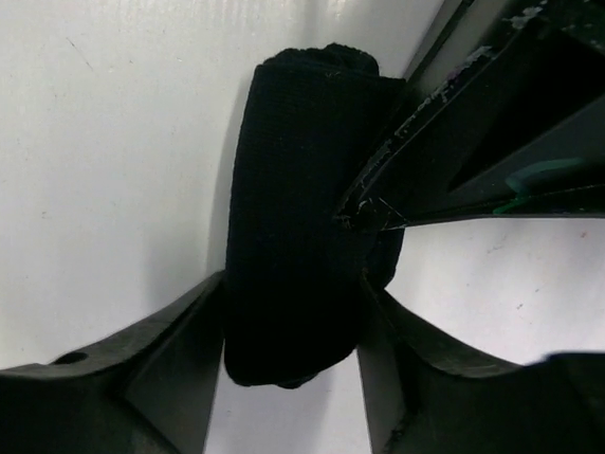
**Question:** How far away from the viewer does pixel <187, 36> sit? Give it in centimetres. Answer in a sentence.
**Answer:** The range from the camera to pixel <187, 36> is 12.2 centimetres.

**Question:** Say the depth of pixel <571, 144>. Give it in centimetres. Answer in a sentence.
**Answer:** The camera sees pixel <571, 144> at a depth of 8.8 centimetres.

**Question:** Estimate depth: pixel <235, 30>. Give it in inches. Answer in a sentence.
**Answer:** The range from the camera to pixel <235, 30> is 4.9 inches.

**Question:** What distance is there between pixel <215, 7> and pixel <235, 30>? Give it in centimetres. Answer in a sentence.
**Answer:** The distance from pixel <215, 7> to pixel <235, 30> is 0.8 centimetres.

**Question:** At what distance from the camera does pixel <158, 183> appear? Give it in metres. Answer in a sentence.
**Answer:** Looking through the camera, pixel <158, 183> is about 0.136 metres away.

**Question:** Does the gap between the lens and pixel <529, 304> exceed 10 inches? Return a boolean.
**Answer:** false

